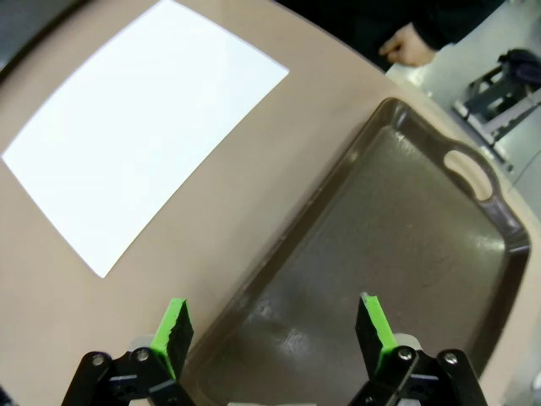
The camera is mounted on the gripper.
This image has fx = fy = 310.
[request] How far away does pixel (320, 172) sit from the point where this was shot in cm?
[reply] 30.6 cm.
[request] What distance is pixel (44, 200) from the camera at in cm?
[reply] 25.9 cm.
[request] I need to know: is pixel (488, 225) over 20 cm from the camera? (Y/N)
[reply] Y.
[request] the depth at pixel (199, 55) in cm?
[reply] 31.6 cm.
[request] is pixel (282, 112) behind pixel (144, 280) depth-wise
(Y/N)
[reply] Y.
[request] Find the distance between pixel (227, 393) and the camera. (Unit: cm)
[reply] 24.3 cm.
